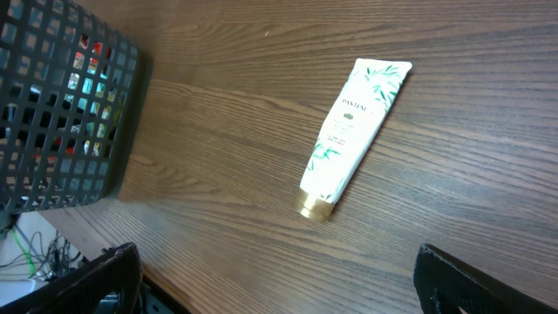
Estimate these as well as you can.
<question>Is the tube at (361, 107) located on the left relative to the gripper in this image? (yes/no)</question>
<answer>No.</answer>
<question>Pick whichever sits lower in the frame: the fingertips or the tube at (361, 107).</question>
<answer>The fingertips.</answer>
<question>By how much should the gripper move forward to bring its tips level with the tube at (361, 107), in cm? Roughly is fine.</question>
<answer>~26 cm.</answer>
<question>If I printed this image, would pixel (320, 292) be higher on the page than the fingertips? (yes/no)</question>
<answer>No.</answer>
